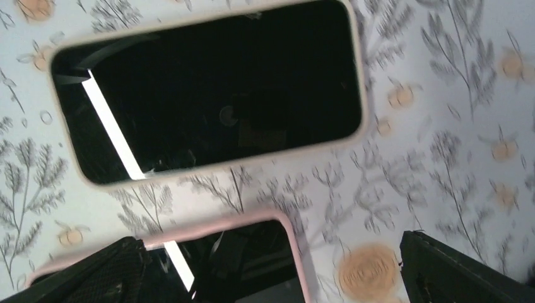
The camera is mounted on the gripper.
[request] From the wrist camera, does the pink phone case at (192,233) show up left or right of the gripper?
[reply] left
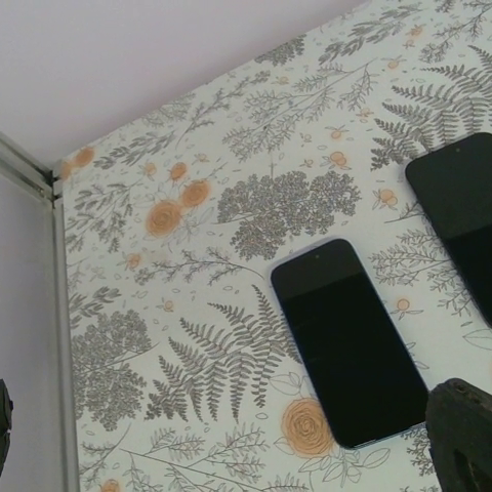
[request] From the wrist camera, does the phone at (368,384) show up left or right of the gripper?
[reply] right
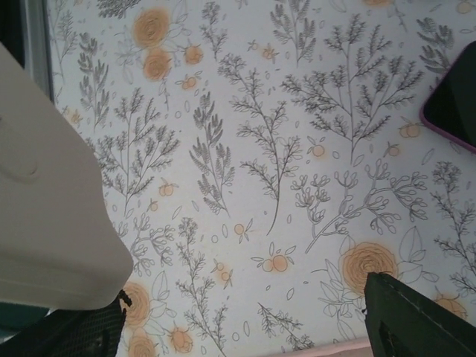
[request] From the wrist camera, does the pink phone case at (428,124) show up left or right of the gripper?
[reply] right
